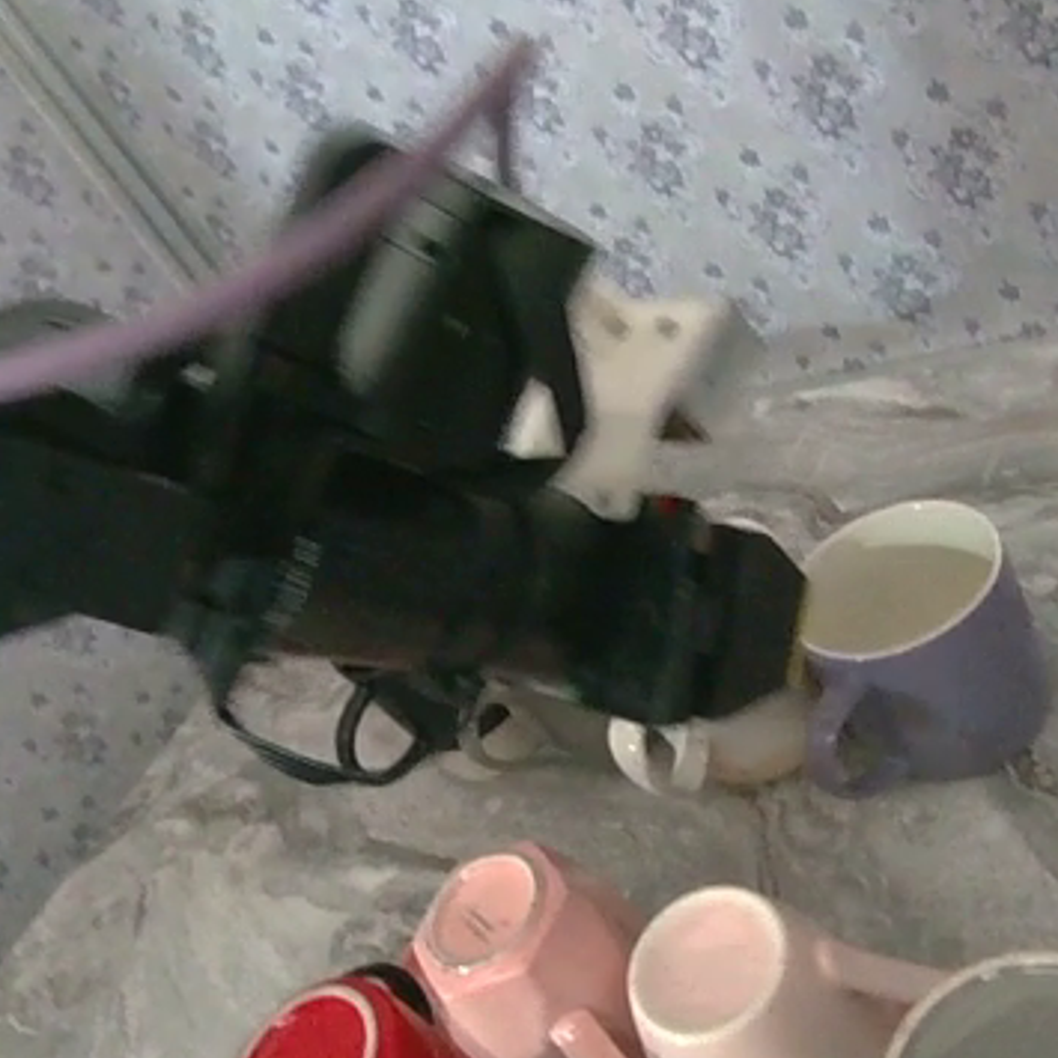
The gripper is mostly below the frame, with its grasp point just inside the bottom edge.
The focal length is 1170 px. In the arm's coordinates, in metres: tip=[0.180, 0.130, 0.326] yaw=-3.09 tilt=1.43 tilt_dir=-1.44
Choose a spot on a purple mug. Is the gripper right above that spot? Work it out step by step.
Purple mug: pixel (928, 639)
Spot straight below the gripper: below the picture
Gap right in the picture ≈ 0.043 m
Gap up in the picture ≈ 0.284 m
Picture right, in the arm's axes = (cos(yaw), sin(yaw)) = (cos(-3.09), sin(-3.09)) = (-0.999, -0.052)
Picture up, in the arm's axes = (-sin(yaw), cos(yaw)) = (0.052, -0.999)
Move = gap right × picture right + gap up × picture up = 0.043 × (-0.999, -0.052) + 0.284 × (0.052, -0.999) = (-0.028, -0.286) m
Target = tip + move = (0.180, 0.130) + (-0.028, -0.286) = (0.152, -0.156) m
Length of the move = √((-0.028)² + (-0.286)²) = 0.287 m
Lined up (within 0.02 m)? 0.287 ≥ 0.02, so no
